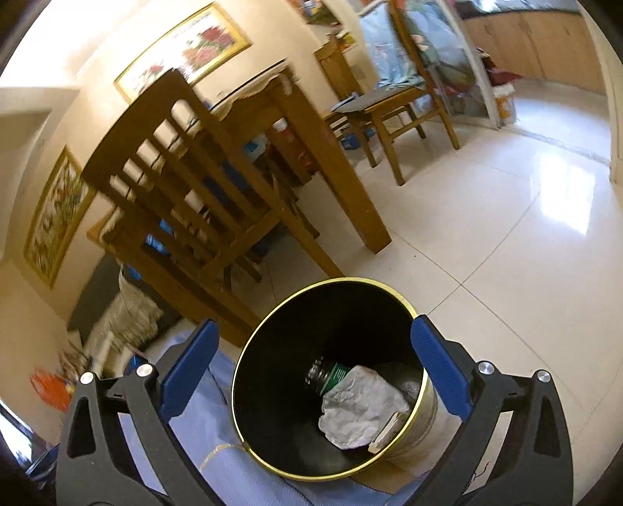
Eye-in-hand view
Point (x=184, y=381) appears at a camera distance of 7.1 cm.
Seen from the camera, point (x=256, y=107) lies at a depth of 56.2 cm.
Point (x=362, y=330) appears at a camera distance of 32.8 cm.
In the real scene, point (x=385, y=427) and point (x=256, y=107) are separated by 72.2 cm, point to point.
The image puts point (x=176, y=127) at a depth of 47.6 cm.
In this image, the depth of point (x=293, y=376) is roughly 32.7 cm.
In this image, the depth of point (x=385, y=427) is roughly 17.9 cm.
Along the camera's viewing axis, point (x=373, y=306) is 28.6 cm out.
